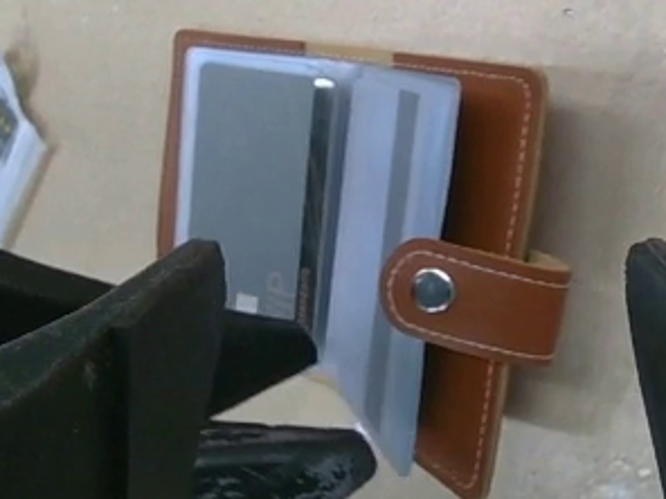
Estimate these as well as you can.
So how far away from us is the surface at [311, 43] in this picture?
approximately 26.6 centimeters
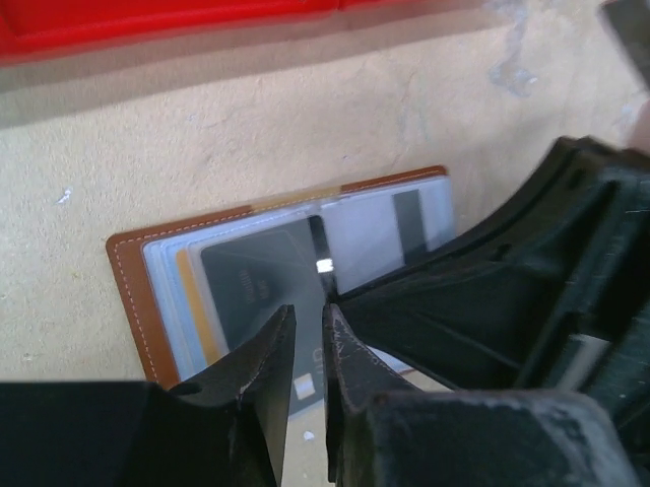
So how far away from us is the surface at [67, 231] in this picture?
approximately 14.6 centimeters
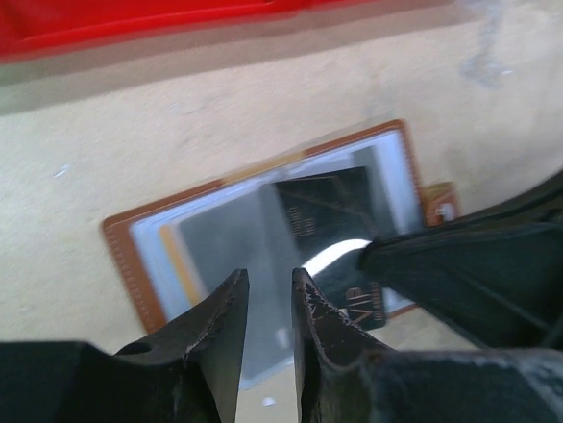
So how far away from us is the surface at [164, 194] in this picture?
approximately 17.5 centimeters
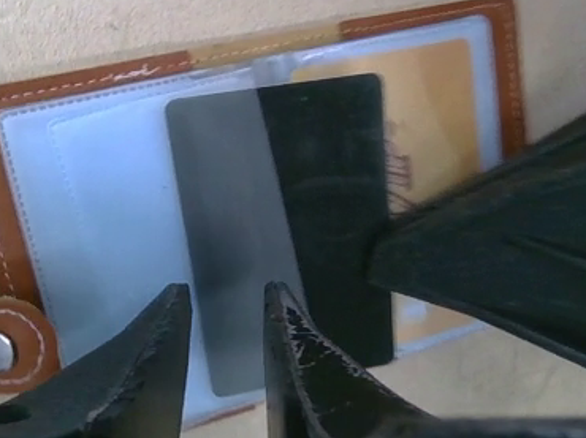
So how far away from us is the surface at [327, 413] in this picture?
approximately 7.4 centimeters
